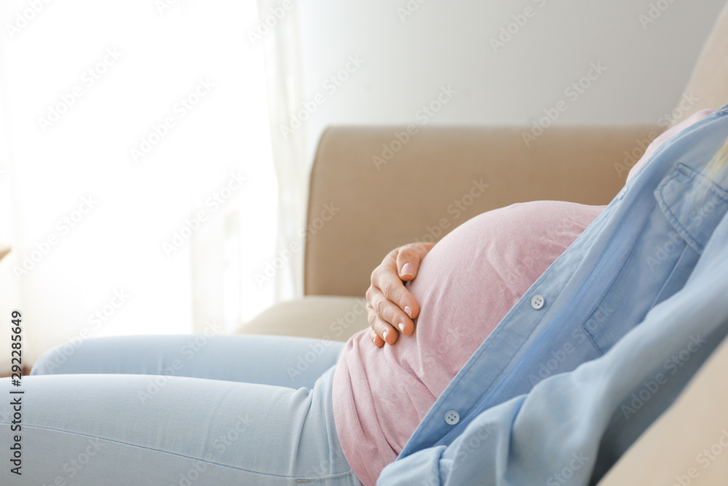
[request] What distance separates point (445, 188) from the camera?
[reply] 1.50 m
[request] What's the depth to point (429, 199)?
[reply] 1.50 m
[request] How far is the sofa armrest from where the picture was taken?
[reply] 1.50 m
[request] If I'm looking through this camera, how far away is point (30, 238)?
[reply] 1.98 m
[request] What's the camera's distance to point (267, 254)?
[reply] 2.22 m
